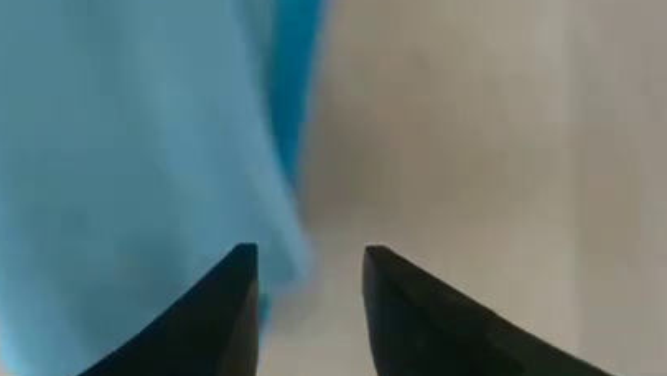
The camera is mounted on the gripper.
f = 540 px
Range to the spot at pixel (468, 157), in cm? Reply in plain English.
From where the picture was taken, the spot at pixel (468, 157) is about 13.9 centimetres away.
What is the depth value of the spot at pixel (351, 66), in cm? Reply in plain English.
In camera coordinates, the spot at pixel (351, 66) has a depth of 13.8 centimetres.
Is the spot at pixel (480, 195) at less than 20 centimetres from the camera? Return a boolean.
true
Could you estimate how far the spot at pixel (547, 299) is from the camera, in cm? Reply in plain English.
Looking through the camera, the spot at pixel (547, 299) is about 14.4 centimetres away.
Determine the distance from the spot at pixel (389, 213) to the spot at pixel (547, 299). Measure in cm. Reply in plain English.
The spot at pixel (547, 299) lies at a distance from the spot at pixel (389, 213) of about 4.6 centimetres.
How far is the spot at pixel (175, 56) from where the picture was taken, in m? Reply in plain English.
The depth of the spot at pixel (175, 56) is 0.141 metres.
